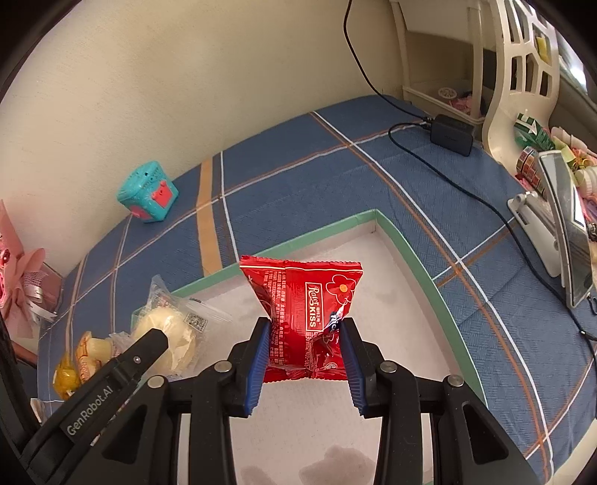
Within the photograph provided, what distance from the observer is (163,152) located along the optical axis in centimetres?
36.6

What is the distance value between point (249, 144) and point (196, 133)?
0.120 meters

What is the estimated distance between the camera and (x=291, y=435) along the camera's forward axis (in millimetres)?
145

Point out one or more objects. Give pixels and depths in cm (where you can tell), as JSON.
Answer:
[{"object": "stand", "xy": [563, 224]}, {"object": "red snack packet", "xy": [304, 302], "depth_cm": 11.7}, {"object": "bun", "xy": [168, 334]}, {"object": "white shelf", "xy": [522, 75]}]

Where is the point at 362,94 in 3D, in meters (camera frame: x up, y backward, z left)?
(0.375, -0.399, -0.133)

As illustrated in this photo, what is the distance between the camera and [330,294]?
12.1 cm

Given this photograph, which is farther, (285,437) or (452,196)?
(452,196)

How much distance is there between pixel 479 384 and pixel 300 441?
0.140 metres

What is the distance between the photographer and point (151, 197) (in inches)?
11.84

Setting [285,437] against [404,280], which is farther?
[404,280]

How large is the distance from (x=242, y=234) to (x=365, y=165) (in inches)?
6.94

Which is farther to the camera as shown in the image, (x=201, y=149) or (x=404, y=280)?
(x=201, y=149)

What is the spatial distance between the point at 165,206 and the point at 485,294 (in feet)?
1.491

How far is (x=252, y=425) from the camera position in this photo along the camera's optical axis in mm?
155

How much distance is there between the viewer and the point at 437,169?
0.791 feet

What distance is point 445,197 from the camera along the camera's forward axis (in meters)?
0.218

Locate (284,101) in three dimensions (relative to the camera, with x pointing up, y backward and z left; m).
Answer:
(0.324, -0.376, 0.036)

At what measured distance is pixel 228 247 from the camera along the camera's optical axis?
0.838ft
